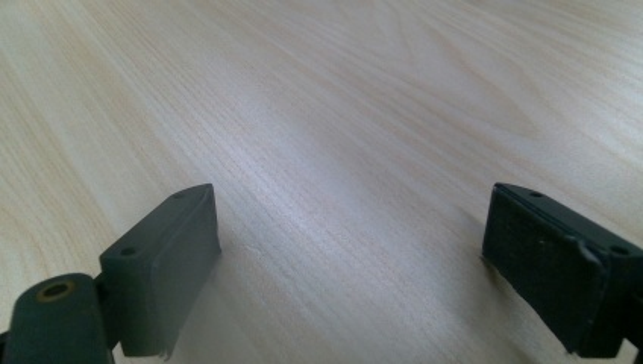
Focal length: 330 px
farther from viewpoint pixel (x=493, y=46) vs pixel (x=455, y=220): pixel (x=493, y=46)
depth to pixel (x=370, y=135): 0.12 m
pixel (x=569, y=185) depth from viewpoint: 0.11 m
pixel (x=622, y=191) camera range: 0.11 m
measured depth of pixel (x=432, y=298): 0.10 m
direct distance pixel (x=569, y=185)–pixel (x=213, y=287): 0.12 m
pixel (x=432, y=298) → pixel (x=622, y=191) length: 0.08 m
